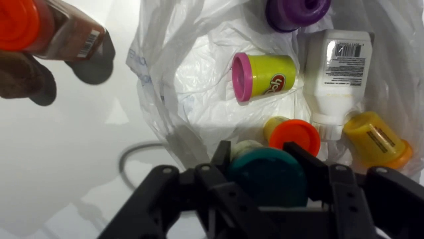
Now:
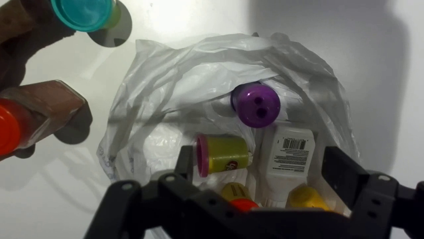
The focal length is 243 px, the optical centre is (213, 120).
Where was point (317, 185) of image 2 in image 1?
[377, 106]
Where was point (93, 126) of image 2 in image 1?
[116, 61]
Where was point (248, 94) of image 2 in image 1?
out of view
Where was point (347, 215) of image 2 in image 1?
[417, 134]
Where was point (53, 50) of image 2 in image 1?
out of view
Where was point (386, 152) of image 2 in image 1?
out of view
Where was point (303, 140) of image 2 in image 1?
[358, 45]
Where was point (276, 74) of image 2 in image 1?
out of view
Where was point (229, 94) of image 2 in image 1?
[264, 7]
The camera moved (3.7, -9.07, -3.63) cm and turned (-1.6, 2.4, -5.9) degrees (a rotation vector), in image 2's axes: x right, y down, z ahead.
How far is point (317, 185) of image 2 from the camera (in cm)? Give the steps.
Match in image 1: (377, 106)
Lens distortion: small
Without the rotation = (377, 106) rotated by (1.6, -2.4, 5.9) degrees = (364, 116)
Disparity in y = 116 - 185 = -69 px
Pixels from centre = 116 - 120 = -4 px
Depth = (focal length · move down - pixels from centre · move ahead) / disparity = (243 · (-9.07) - (-4) · (-3.63)) / (-69) = (-2204.01 - 14.52) / (-69) = -2218.53 / (-69) = 32.2 cm
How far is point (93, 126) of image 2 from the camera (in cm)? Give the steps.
Match in image 1: (116, 61)
Lens distortion: small
Without the rotation = (116, 61) rotated by (1.6, -2.4, 5.9) degrees = (110, 42)
Disparity in y = 42 - 126 = -84 px
Pixels from centre = 42 - 120 = -78 px
Depth = (focal length · move down - pixels from centre · move ahead) / disparity = (243 · (-9.07) - (-78) · (-3.63)) / (-84) = (-2204.01 - 283.14) / (-84) = -2487.15 / (-84) = 29.6 cm
